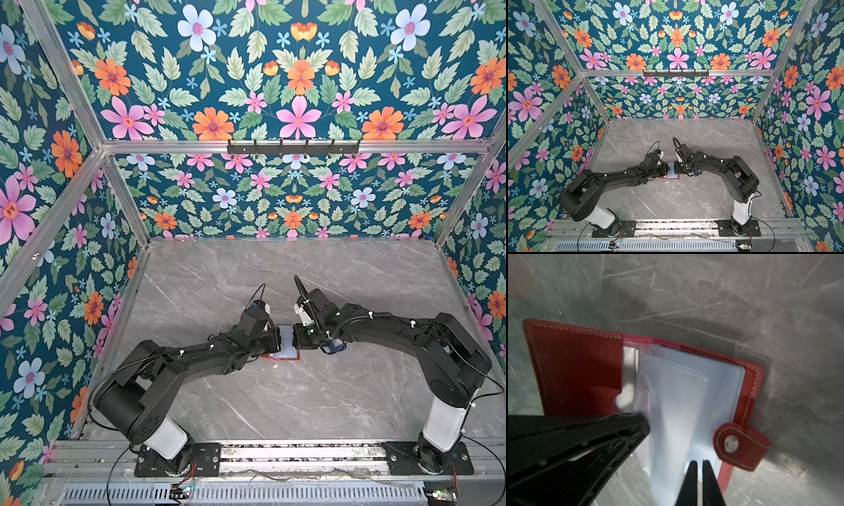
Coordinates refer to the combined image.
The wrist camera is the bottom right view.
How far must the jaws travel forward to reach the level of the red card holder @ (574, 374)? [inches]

1.4 inches.

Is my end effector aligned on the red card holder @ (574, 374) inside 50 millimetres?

No.

